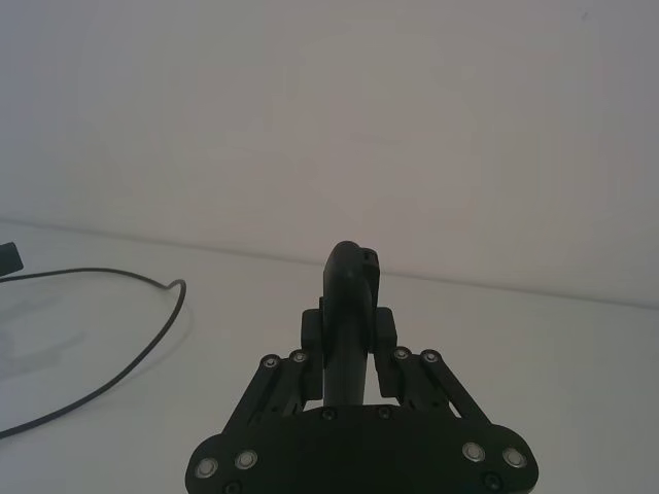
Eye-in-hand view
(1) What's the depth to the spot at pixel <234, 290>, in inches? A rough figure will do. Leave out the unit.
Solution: 18
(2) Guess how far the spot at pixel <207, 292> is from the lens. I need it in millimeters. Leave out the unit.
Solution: 453
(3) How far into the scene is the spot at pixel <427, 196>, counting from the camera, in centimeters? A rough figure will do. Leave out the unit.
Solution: 49
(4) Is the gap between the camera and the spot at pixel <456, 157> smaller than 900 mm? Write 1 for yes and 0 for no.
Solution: 1
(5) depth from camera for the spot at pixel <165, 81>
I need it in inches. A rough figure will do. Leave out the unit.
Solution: 20
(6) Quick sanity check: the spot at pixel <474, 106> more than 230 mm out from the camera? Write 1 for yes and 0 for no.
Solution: 1
